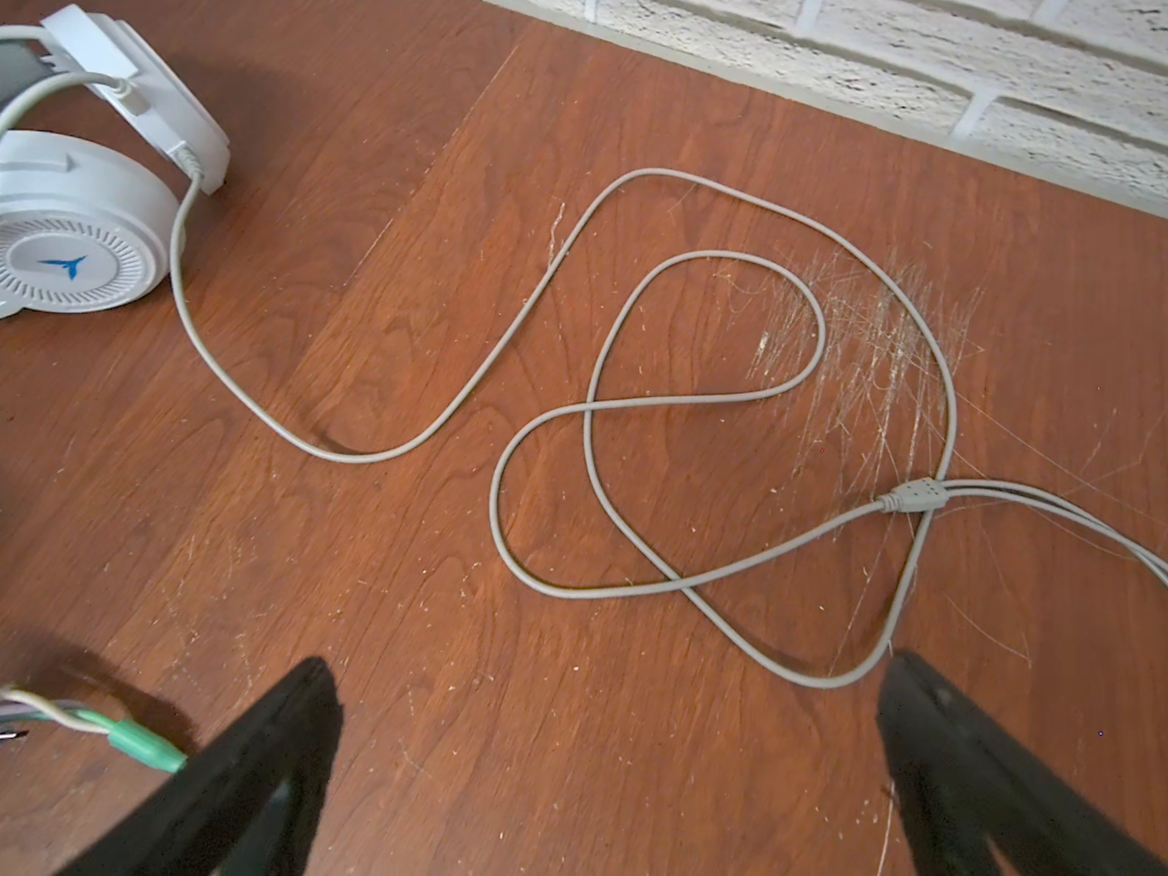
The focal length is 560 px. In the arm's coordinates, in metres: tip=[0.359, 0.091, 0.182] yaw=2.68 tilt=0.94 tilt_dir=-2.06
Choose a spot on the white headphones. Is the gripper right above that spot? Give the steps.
White headphones: at (38, 221)
Spot straight below the gripper: (590, 674)
Gap right in the image ≈ -0.264 m
Gap up in the image ≈ 0.183 m
Image right, in the arm's axes = (cos(yaw), sin(yaw)) = (cos(2.68), sin(2.68)) = (-0.895, 0.445)
Image up, in the arm's axes = (-sin(yaw), cos(yaw)) = (-0.445, -0.895)
Move = gap right · image right + gap up · image up = -0.264 · (-0.895, 0.445) + 0.183 · (-0.445, -0.895) = (0.155, -0.281) m
Target = tip + move = (0.359, 0.091) + (0.155, -0.281) = (0.514, -0.190) m
Distance to move = √(0.155² + (-0.281)²) = 0.321 m
Lined up (within 0.02 m)? 0.321 ≥ 0.02, so no
